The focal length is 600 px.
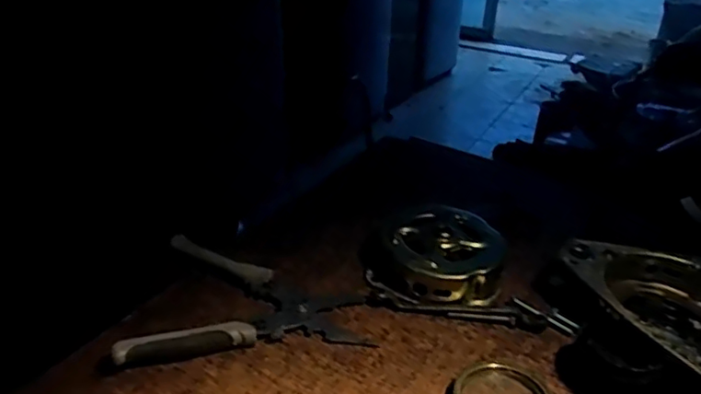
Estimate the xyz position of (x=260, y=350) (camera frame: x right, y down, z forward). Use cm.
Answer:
(-6.6, 11.3, 44.5)

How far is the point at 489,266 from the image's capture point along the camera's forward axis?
0.51 m

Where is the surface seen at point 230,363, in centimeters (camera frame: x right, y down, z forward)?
(-8.6, 11.9, 43.3)

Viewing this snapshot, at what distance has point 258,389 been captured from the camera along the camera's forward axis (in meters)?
0.41

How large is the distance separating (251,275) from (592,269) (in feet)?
0.92

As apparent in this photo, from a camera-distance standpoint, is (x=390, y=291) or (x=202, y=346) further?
(x=390, y=291)

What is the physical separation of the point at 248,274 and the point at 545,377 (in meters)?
0.24

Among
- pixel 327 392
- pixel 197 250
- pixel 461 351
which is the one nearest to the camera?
pixel 327 392

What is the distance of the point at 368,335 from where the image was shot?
465mm

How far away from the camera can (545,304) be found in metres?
0.52

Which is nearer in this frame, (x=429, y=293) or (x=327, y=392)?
(x=327, y=392)

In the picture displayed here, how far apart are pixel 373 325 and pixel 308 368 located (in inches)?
2.72

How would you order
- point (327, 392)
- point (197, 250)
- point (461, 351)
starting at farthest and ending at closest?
1. point (197, 250)
2. point (461, 351)
3. point (327, 392)

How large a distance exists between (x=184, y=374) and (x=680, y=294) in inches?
16.47

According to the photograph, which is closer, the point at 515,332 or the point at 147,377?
the point at 147,377

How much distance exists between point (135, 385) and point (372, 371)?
0.16 meters

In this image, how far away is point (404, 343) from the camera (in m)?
0.46

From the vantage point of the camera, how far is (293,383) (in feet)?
1.38

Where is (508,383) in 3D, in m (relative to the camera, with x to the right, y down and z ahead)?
(0.111, 0.131, 0.424)

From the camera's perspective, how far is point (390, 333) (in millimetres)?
469

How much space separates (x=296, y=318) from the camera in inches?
18.33

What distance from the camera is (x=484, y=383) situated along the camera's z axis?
424mm

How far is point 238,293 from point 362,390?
0.14m
